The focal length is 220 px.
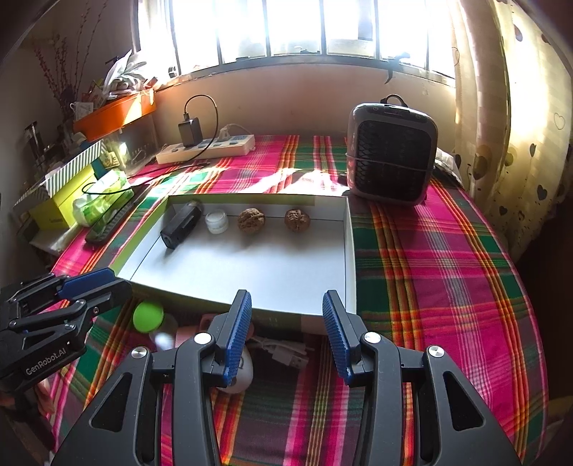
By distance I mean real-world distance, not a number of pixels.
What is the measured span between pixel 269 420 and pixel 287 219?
0.19 metres

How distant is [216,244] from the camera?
24.4 cm

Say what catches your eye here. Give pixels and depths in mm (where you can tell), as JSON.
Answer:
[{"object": "small heater", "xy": [391, 154], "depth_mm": 227}, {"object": "white cable", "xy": [283, 353]}]

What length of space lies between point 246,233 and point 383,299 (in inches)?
6.45

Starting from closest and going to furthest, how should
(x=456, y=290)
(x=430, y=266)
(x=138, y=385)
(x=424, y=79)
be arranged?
1. (x=138, y=385)
2. (x=456, y=290)
3. (x=430, y=266)
4. (x=424, y=79)

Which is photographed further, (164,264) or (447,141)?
(447,141)

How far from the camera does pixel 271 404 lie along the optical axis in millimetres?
125

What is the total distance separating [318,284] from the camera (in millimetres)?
197

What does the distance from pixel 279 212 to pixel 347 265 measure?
105mm

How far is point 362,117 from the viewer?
0.22 metres

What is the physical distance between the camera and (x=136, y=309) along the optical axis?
0.502 feet

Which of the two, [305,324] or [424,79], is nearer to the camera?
[305,324]

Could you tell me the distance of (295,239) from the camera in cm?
24.1

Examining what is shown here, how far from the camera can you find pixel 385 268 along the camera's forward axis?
204 mm

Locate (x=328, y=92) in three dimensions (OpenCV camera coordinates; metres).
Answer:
(0.109, -0.368, 0.451)

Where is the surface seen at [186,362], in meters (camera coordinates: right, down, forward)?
(-0.034, 0.042, 0.063)

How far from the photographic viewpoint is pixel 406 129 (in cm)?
20.2

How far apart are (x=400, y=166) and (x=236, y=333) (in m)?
0.25
